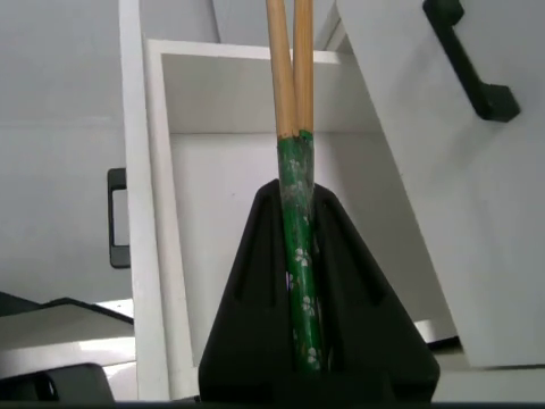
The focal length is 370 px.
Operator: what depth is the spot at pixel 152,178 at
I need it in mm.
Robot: ~289 mm
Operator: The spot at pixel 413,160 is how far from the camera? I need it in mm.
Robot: ~316 mm
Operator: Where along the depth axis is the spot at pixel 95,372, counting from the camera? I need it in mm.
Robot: ~469 mm
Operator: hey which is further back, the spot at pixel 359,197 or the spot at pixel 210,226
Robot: the spot at pixel 359,197
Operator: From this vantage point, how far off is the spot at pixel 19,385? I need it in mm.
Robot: ~467 mm
